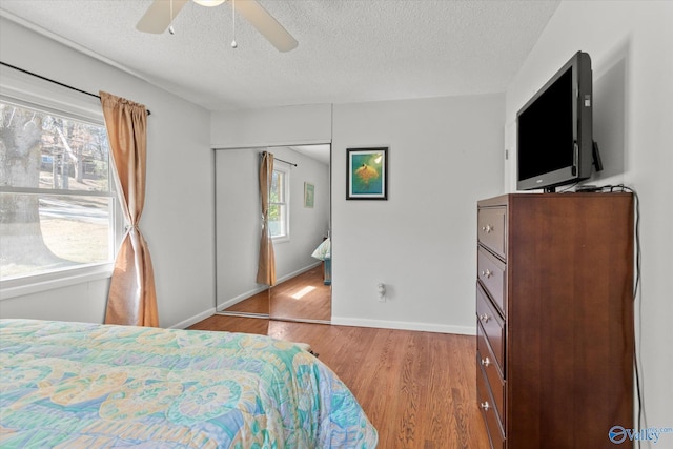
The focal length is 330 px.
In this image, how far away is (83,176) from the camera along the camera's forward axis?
8.34 ft

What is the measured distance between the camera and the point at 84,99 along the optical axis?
2.48m

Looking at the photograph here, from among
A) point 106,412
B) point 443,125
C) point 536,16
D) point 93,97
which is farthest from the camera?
point 443,125

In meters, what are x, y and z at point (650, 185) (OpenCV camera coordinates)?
(1.02, -0.13, 1.08)

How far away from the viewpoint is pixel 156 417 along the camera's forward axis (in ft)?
2.99

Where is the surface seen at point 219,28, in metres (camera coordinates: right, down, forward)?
(-0.76, -1.27, 2.16)

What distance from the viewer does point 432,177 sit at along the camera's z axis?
343 cm

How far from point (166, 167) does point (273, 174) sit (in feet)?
3.66

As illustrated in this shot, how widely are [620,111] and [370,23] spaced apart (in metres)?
1.46

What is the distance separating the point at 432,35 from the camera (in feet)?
7.30

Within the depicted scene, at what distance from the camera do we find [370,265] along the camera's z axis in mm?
3611

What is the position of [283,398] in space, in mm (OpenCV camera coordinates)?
(-186, 607, 1163)

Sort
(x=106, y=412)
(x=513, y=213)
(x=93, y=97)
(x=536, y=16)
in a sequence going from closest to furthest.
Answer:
(x=106, y=412), (x=513, y=213), (x=536, y=16), (x=93, y=97)

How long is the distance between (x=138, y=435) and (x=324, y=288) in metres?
3.05

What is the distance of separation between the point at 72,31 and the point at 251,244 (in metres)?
2.43

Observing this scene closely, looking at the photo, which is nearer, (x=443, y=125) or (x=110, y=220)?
(x=110, y=220)

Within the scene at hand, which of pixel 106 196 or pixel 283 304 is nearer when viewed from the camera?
pixel 106 196

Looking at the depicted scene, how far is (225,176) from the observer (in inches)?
157

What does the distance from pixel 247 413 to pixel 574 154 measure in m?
1.41

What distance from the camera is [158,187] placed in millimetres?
3146

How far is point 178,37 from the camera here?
7.40 feet

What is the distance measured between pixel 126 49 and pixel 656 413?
345 centimetres

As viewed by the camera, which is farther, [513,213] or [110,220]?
[110,220]
